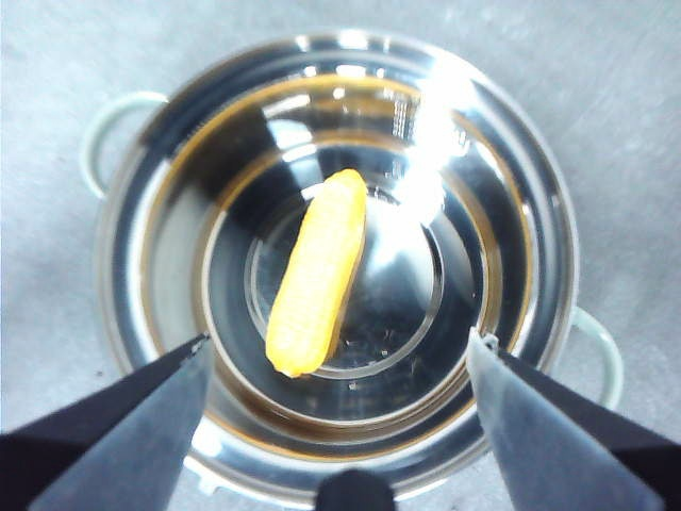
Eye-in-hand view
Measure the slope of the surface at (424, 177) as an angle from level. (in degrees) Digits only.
62
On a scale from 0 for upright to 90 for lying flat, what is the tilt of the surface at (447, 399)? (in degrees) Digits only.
13
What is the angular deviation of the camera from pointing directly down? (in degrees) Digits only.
11
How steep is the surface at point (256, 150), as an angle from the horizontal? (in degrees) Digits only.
73
